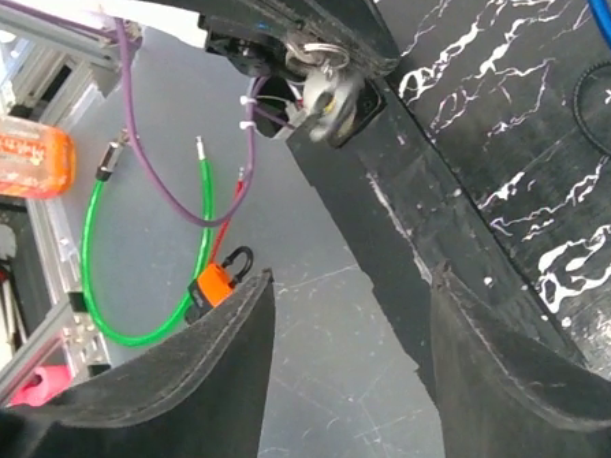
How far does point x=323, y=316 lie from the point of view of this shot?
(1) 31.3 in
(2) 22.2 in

(2)

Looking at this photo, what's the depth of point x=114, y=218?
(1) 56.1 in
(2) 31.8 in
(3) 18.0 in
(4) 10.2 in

(2)

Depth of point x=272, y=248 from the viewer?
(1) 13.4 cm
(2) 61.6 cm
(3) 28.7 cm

(2)

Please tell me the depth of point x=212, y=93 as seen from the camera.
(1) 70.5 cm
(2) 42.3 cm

(1)

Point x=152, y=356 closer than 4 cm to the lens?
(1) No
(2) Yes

(1)

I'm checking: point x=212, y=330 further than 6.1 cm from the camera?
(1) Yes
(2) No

(1)

